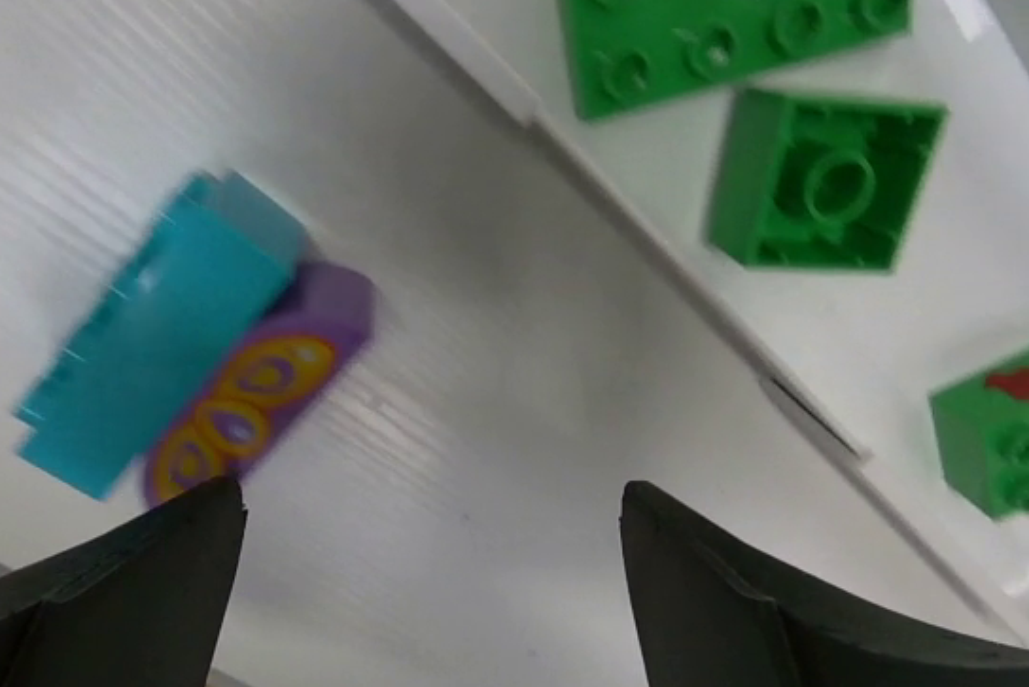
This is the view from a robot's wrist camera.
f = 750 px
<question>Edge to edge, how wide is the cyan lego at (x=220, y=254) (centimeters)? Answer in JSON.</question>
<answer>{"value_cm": 2.4}</answer>
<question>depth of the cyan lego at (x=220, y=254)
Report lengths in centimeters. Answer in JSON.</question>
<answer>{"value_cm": 12.8}</answer>
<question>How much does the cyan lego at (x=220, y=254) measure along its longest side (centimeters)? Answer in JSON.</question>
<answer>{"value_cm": 6.8}</answer>
